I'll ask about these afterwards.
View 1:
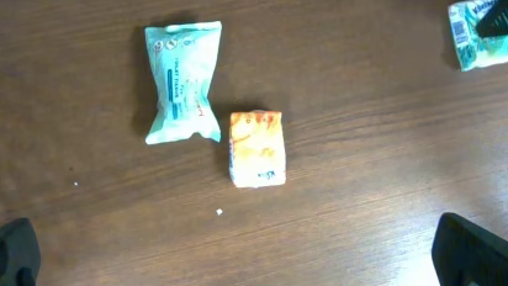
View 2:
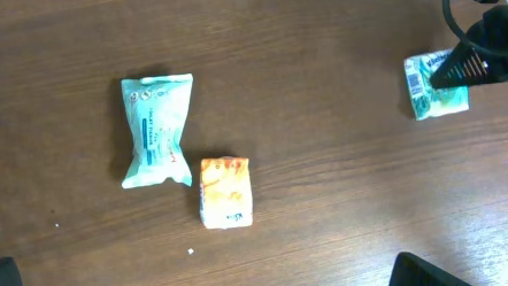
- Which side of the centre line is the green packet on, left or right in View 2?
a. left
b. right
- b. right
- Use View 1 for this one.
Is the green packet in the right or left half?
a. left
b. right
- b. right
